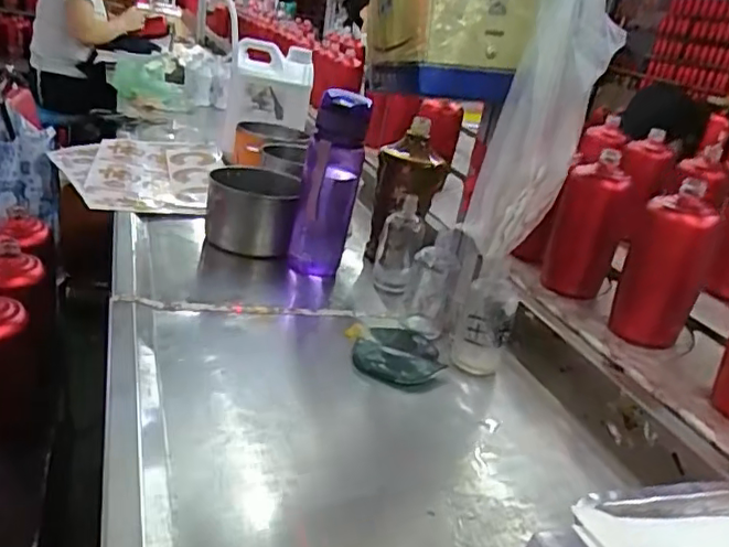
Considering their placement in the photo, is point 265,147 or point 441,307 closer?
point 441,307

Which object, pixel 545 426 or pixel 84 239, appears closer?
pixel 545 426

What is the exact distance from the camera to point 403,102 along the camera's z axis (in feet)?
4.001

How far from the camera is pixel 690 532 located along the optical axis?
43.2cm

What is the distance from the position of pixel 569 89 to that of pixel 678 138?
1486mm

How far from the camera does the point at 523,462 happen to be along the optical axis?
1.858 feet

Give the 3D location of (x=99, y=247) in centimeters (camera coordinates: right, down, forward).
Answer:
(-50.0, -4.9, 120.3)

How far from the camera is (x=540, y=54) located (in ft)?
1.900

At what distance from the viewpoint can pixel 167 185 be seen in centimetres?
100.2

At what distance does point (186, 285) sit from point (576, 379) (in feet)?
1.468

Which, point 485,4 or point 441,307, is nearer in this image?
point 485,4

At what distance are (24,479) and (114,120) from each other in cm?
87.5

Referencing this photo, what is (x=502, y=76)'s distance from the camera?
1.953 feet

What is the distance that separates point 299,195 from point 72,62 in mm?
1744

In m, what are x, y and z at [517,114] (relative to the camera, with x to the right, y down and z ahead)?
(0.139, -0.145, 0.600)

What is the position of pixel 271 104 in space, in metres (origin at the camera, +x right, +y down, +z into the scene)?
(-0.162, -0.297, 1.132)

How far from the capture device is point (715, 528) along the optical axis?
44.4 centimetres

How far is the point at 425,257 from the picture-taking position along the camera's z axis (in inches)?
28.79

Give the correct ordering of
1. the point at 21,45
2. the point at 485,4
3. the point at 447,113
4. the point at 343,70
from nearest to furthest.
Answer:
the point at 485,4
the point at 447,113
the point at 343,70
the point at 21,45

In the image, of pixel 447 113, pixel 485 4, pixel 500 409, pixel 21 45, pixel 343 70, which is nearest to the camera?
pixel 485 4

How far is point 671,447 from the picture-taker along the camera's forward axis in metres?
0.587

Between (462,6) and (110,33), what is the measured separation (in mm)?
1900

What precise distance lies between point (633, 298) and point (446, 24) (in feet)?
1.244
